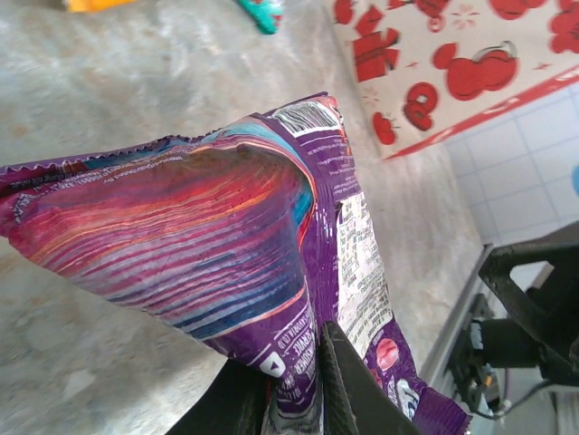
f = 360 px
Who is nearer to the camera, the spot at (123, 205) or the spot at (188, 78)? The spot at (123, 205).
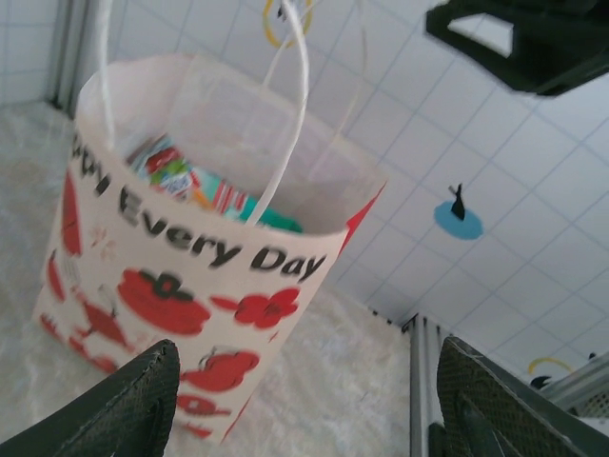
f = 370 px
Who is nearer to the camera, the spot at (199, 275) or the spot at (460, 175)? The spot at (199, 275).
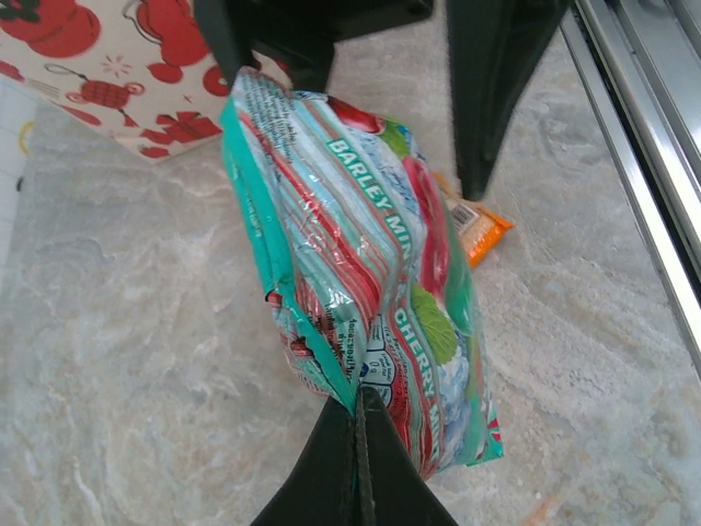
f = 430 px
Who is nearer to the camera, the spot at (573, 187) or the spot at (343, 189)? The spot at (343, 189).
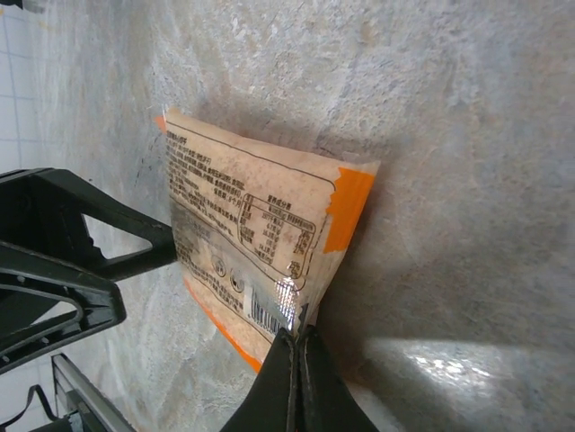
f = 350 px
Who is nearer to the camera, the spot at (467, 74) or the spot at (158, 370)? The spot at (467, 74).
